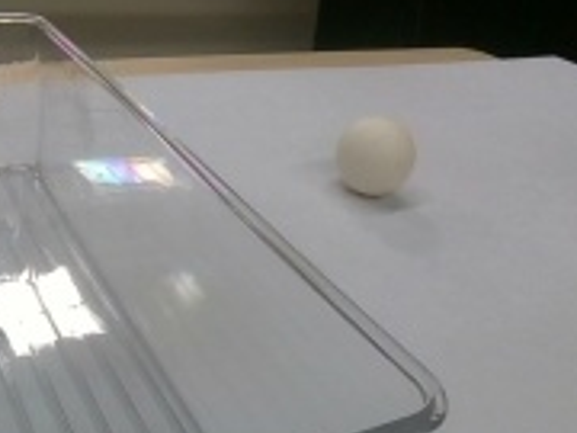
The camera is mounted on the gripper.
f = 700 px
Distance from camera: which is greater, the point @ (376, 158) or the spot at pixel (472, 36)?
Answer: The spot at pixel (472, 36)
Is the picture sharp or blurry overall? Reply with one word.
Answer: Blurry
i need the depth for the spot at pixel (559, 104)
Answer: 57.7 centimeters
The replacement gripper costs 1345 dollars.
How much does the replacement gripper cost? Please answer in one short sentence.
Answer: The replacement gripper costs 1345 dollars.
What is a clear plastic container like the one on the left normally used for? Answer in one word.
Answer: Storage
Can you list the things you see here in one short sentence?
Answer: I see a clear plastic container and a small off-white ball on a white surface.
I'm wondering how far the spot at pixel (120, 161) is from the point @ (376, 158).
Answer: 15.1 centimeters
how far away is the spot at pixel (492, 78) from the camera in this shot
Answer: 60.6 centimeters
